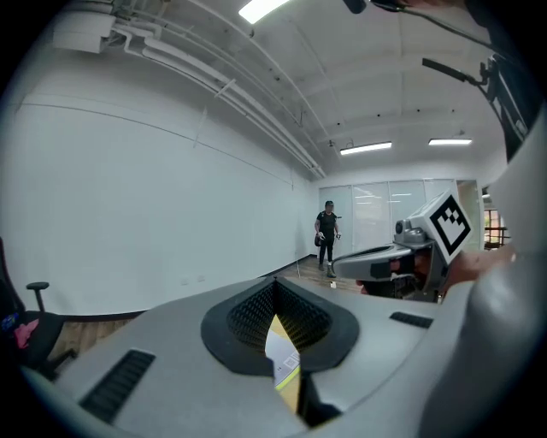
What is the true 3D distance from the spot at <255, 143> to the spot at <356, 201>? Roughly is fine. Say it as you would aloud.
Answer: three hundred twenty-six centimetres
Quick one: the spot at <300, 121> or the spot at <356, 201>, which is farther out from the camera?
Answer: the spot at <356, 201>
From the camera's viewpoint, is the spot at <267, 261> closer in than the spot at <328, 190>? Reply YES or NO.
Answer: YES
